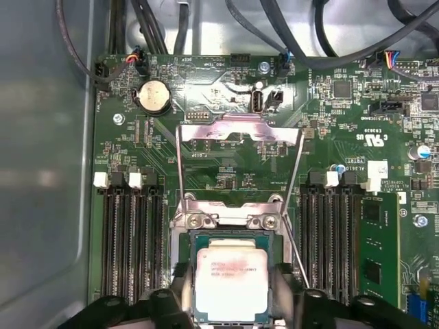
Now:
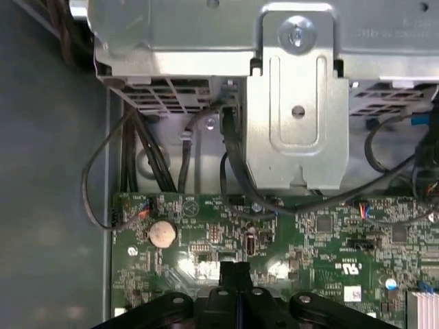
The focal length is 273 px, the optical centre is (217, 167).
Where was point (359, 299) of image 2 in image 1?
[385, 176]
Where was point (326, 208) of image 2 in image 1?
[344, 71]
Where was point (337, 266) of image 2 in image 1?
[358, 137]
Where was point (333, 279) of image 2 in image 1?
[354, 153]
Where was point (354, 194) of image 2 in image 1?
[378, 46]
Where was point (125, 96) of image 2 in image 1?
out of view
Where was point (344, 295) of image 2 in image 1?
[368, 170]
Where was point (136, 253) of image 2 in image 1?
[122, 121]
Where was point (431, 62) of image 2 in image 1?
out of view
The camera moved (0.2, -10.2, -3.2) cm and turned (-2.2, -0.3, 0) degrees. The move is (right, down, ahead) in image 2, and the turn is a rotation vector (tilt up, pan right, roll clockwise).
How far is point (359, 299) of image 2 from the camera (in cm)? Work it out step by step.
Match in image 1: (385, 176)
Lens distortion: small
With the camera's turn undone = (385, 176) rotated by (2.2, 0.3, 0) degrees = (387, 166)
Parallax in y = 166 - 299 = -133 px
Pixels from centre = 166 - 167 = -1 px
Depth = (focal length * move down - pixels from centre * move ahead) / parallax = (273 * (-10.2) - (-1) * (-3.2)) / (-133) = (-2784.6 - 3.2) / (-133) = -2787.8 / (-133) = 21.0 cm
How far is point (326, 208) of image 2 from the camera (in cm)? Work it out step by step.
Match in image 1: (344, 71)
Lens distortion: small
With the camera's turn undone = (344, 71) rotated by (2.2, 0.3, 0) degrees = (348, 59)
Parallax in y = 59 - 208 = -149 px
Pixels from centre = 59 - 167 = -108 px
Depth = (focal length * move down - pixels from centre * move ahead) / parallax = (273 * (-10.2) - (-108) * (-3.2)) / (-149) = (-2784.6 - 345.6) / (-149) = -3130.2 / (-149) = 21.0 cm
